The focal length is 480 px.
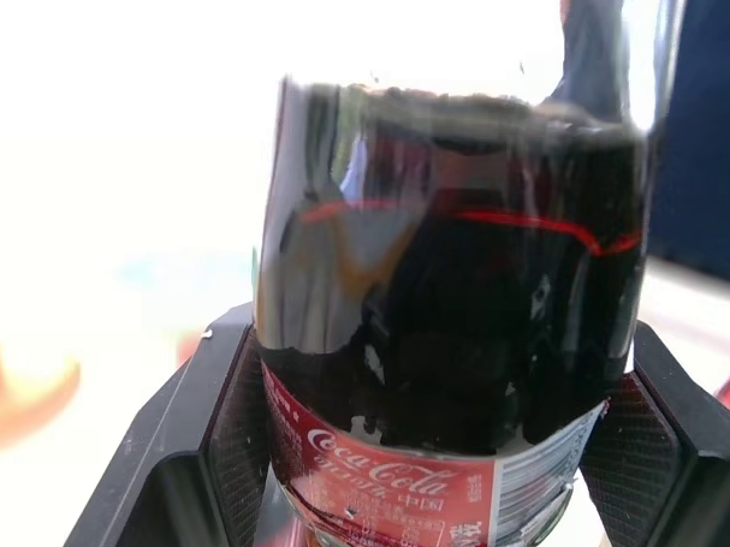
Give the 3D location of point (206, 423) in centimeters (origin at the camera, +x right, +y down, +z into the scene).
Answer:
(-2.0, 1.9, 6.1)

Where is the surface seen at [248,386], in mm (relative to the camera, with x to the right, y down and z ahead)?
(-17, 17, 70)

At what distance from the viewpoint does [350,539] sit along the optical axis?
0.066m

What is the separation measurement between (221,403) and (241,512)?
1.7 centimetres

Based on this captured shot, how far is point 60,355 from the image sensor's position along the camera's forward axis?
15.42 inches

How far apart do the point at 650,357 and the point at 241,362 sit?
0.061 metres

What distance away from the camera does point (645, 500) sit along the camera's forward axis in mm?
63

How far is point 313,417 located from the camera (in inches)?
2.42

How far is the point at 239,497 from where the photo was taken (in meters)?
0.066

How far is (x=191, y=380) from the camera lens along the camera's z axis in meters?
0.067

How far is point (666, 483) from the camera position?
0.060 meters

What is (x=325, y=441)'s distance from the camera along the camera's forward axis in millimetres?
61

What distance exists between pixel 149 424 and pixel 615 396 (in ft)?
0.217

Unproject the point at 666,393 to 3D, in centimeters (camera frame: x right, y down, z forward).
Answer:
(4.2, 1.7, 6.4)

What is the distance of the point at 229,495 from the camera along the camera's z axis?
0.064 m

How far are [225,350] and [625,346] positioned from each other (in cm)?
5.6

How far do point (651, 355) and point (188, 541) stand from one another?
2.79 inches
